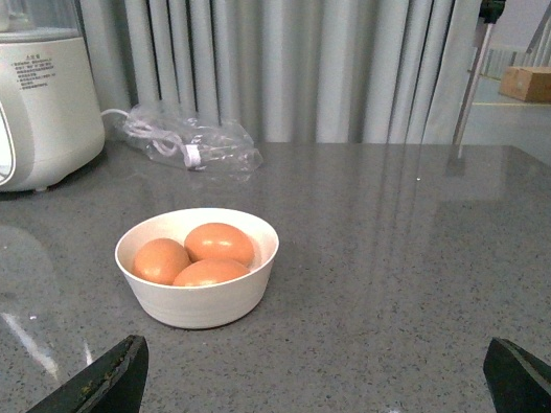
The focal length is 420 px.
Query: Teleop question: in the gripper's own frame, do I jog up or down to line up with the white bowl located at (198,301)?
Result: Go down.
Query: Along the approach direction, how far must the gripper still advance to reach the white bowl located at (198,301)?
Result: Something like 0.142 m.
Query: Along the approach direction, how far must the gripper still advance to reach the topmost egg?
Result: Something like 0.216 m.
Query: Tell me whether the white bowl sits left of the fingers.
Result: yes
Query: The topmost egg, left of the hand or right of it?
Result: Confirmed: left.
